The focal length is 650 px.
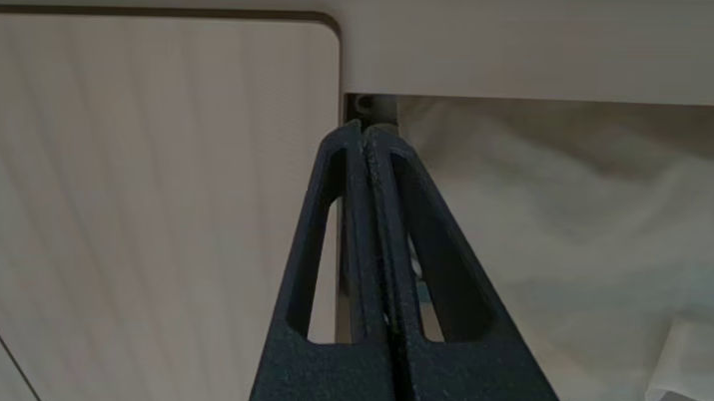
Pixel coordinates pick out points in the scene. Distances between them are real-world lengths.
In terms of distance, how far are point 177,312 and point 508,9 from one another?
1.520 feet

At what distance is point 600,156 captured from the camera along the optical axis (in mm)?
749

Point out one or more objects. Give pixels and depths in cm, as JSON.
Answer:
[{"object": "white cloth", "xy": [667, 256], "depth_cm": 75.3}, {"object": "cabinet door", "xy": [67, 225], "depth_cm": 60.2}]

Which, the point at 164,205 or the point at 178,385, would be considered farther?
the point at 178,385

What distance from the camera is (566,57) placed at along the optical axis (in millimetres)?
471

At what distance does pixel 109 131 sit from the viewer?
514 mm

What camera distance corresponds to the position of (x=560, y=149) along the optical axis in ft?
2.483

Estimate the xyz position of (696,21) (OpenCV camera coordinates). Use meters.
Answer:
(0.228, -0.121, 0.447)

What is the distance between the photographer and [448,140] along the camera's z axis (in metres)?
0.759

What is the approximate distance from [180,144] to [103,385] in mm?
450

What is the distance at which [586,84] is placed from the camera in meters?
0.490

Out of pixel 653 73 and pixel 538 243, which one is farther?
pixel 538 243

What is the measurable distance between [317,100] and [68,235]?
299 mm

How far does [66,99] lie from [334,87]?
212mm

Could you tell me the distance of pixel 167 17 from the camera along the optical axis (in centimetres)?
44.1

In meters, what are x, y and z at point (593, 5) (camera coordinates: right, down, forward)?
(0.158, -0.131, 0.440)

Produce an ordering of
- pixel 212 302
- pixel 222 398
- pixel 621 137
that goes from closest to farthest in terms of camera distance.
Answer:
pixel 212 302 → pixel 621 137 → pixel 222 398

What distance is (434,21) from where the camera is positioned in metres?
0.452
